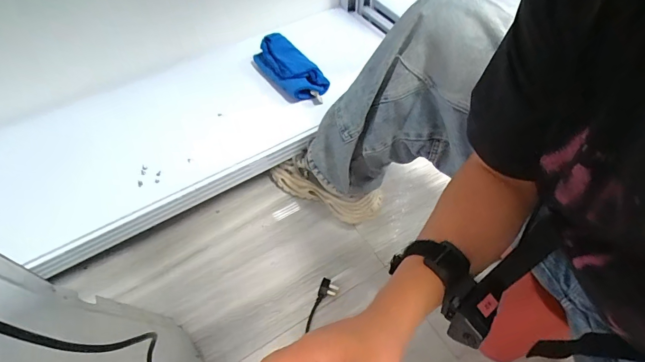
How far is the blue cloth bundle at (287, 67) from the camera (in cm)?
85.5
